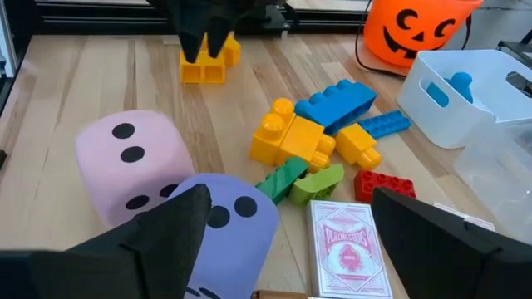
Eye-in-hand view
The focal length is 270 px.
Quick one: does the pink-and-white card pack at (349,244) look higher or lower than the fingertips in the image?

In the image, the pink-and-white card pack at (349,244) appears lower than the fingertips.

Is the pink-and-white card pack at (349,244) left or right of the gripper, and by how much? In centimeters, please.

Maybe 6.8 centimeters right.

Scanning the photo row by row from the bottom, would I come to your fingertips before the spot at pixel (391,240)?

No.

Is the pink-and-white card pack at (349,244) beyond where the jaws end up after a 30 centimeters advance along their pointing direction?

no

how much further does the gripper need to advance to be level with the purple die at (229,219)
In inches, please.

About 2.4 inches along the axis.

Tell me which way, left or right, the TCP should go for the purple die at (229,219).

Left, no doubt.

